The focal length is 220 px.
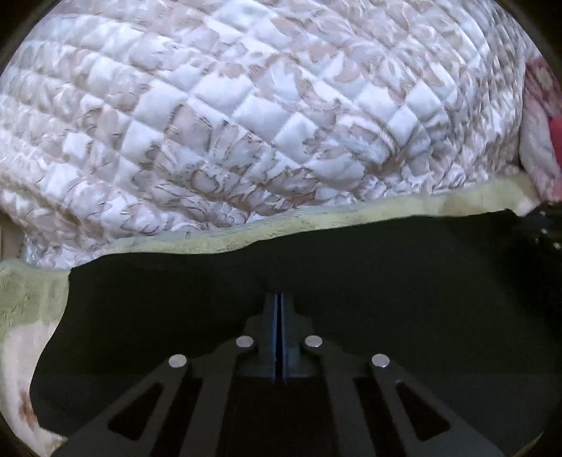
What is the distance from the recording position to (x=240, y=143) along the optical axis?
0.465ft

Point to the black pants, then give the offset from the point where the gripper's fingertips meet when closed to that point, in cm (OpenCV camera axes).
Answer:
(386,281), offset (6.4, -1.1, -1.8)

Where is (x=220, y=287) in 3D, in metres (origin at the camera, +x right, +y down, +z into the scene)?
(-0.032, 0.026, 0.117)

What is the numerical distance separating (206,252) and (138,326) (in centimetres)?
7.0

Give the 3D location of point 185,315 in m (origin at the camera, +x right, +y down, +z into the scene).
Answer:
(-0.050, 0.040, 0.105)

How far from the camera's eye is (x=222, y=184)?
161 mm

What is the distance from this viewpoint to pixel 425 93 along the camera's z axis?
0.122m

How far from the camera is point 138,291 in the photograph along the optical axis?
11.2cm

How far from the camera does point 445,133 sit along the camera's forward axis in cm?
15.4

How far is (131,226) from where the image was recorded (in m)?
0.159

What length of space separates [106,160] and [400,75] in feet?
0.827

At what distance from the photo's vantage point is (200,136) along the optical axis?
13.2 cm

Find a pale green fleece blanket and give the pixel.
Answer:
[32, 295]

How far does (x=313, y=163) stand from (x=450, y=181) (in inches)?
7.86

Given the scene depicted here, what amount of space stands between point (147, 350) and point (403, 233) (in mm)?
175

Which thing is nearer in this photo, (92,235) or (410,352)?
(410,352)

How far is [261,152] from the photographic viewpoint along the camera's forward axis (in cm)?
14.9

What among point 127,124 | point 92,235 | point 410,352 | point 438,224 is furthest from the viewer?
point 92,235

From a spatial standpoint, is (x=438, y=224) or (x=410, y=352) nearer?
(x=410, y=352)
